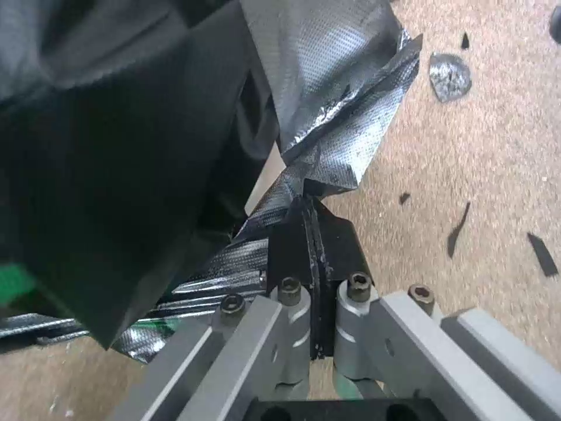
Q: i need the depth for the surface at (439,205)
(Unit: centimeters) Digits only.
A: 33.8
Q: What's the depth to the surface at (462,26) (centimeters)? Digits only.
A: 41.2
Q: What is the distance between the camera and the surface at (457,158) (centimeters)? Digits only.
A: 35.4
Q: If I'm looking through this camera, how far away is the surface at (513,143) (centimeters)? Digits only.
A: 35.2
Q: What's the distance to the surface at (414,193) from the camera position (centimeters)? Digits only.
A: 34.5
